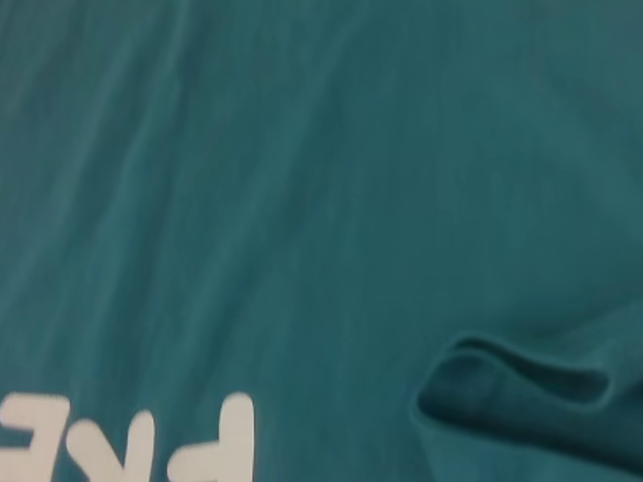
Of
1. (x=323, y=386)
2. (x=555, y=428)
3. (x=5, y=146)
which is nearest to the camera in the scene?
(x=555, y=428)

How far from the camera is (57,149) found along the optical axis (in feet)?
1.288

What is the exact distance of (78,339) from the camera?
1.120 ft

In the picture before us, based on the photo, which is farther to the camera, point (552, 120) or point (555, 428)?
point (552, 120)

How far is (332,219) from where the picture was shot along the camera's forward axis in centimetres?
32.0

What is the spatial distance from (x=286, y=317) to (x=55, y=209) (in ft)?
0.400

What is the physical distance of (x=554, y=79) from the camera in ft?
1.013

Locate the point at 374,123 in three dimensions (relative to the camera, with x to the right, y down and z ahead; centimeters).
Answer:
(1.9, -4.2, 33.2)

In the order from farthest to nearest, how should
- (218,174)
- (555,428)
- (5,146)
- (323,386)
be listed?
(5,146) → (218,174) → (323,386) → (555,428)

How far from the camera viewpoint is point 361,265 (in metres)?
0.306

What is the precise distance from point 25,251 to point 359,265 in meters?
0.145

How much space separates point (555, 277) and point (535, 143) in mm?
50

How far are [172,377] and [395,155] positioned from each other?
0.108 meters

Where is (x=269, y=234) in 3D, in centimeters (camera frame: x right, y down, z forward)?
(-1.8, -0.2, 32.8)

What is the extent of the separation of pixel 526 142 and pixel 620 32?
1.96 inches

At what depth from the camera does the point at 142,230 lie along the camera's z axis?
1.159 ft

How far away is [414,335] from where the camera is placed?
286 millimetres

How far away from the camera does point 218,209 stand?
34.3 cm

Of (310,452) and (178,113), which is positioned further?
(178,113)

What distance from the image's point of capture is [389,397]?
11.02 inches

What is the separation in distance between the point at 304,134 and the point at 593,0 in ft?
0.369

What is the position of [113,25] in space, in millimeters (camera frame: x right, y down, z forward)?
(-91, -95, 416)

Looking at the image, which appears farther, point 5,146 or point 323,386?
point 5,146
